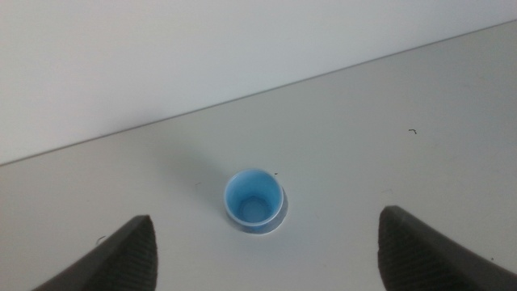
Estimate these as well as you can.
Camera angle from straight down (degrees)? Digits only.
27
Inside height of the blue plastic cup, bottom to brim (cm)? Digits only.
7
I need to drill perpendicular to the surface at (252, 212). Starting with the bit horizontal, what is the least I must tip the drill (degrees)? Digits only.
86
